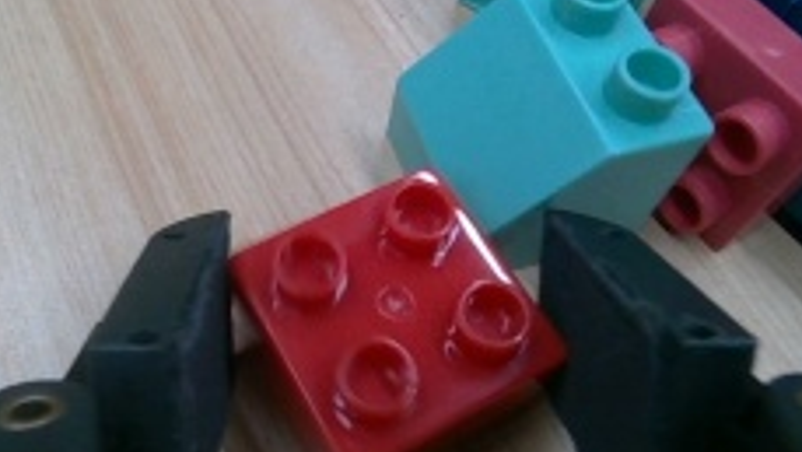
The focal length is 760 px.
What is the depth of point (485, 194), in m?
0.106
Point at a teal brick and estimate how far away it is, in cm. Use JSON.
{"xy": [551, 113], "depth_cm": 10.2}
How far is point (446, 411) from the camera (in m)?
0.088
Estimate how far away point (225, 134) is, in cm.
13.0
